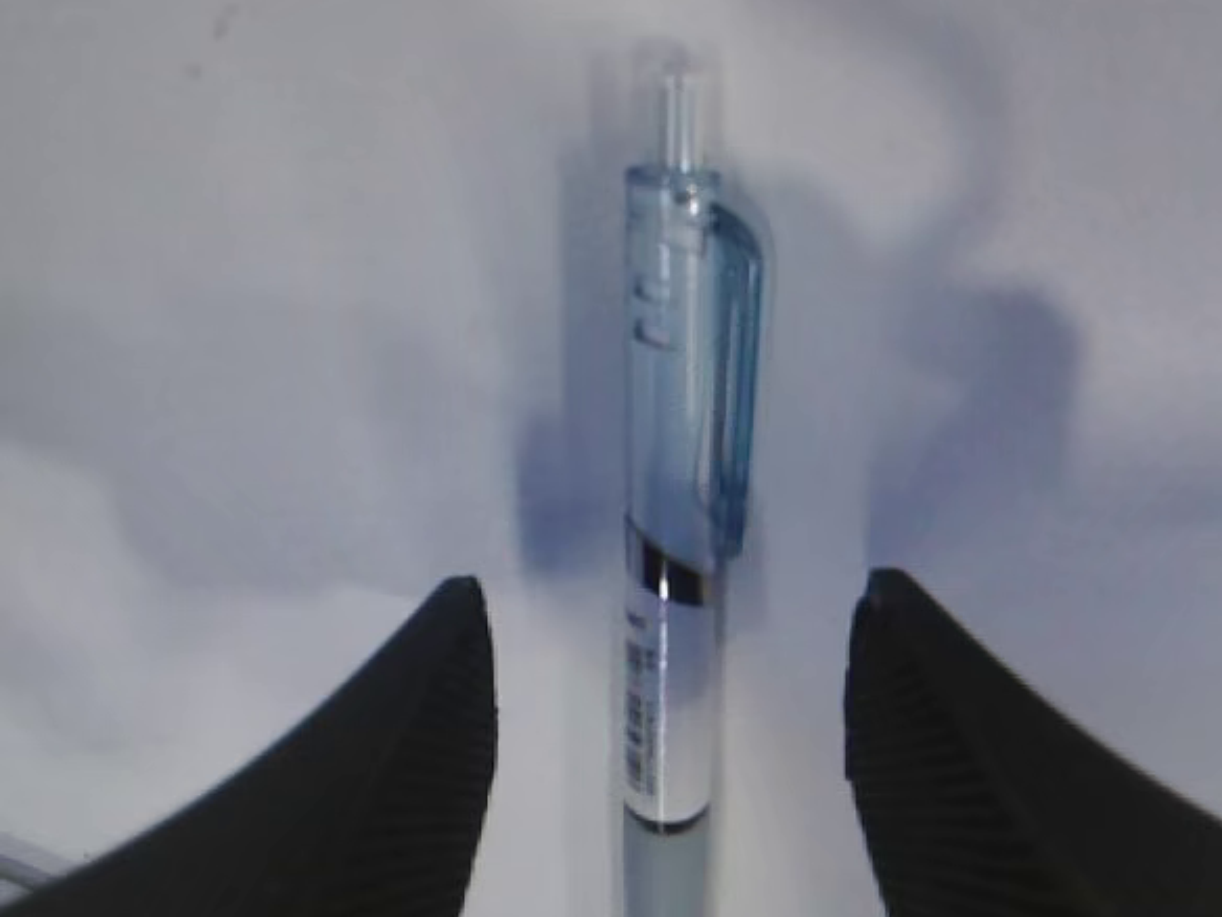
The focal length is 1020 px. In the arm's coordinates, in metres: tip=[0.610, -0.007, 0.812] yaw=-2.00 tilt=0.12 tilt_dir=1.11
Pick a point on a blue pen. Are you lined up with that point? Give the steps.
Blue pen: pixel (695, 258)
Where the gripper would land: (667, 581)
Gap right in the image ≈ 0.002 m
Gap up in the image ≈ 0.038 m
Image right, in the arm's axes = (cos(yaw), sin(yaw)) = (cos(-2.00), sin(-2.00)) = (-0.416, -0.909)
Image up, in the arm's axes = (-sin(yaw), cos(yaw)) = (0.909, -0.416)
Move = gap right · image right + gap up · image up = 0.002 · (-0.416, -0.909) + 0.038 · (0.909, -0.416) = (0.034, -0.018) m
New position = tip + move = (0.610, -0.007) + (0.034, -0.018) = (0.644, -0.025) m
Length of the move = √(0.034² + (-0.018)²) = 0.038 m
Lined up (within 0.02 m)? 0.038 ≥ 0.02, so no
